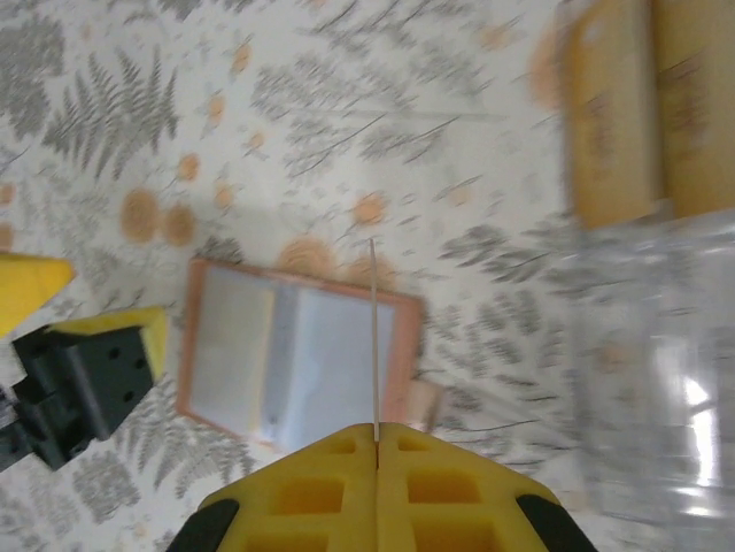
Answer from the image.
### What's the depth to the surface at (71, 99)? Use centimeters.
About 35.6 cm.

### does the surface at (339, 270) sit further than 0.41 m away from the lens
No.

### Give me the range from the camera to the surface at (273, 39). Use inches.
About 10.6 in.

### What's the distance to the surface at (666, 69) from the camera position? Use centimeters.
About 14.7 cm.

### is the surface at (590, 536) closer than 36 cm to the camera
Yes.

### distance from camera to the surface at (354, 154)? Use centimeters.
About 24.6 cm.

